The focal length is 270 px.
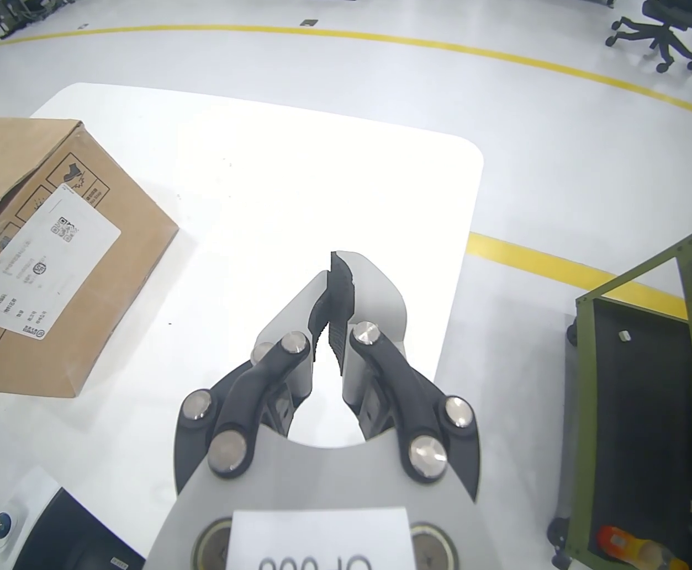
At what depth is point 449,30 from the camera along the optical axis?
171.3 cm

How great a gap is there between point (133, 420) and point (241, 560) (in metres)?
0.32

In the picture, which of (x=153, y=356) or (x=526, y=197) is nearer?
(x=153, y=356)

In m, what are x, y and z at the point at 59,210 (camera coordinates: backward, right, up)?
(-0.210, -0.259, 0.066)

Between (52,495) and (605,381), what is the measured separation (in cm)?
131.5

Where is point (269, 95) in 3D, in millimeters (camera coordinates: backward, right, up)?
(-1466, -462, 1112)

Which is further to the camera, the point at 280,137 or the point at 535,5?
the point at 535,5

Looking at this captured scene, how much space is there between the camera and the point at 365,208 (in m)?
0.35

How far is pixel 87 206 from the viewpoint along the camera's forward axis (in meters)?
0.23

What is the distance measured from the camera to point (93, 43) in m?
1.99

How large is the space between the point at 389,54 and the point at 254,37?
40.58 inches

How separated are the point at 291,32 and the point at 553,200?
81.38 inches

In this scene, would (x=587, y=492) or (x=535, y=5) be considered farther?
(x=535, y=5)

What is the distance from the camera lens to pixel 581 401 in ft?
2.31

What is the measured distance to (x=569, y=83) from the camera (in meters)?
1.44

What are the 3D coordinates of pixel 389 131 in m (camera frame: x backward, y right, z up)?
(-0.411, 0.066, 0.243)

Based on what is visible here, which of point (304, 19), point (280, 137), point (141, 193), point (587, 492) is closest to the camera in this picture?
point (141, 193)

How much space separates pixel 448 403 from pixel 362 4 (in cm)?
294.1

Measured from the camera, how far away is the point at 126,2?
7.835 feet

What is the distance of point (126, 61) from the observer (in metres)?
1.76

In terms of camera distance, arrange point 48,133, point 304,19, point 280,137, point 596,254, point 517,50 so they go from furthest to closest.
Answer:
point 304,19
point 517,50
point 596,254
point 280,137
point 48,133

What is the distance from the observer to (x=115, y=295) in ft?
0.94

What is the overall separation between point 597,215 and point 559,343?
62.1 cm
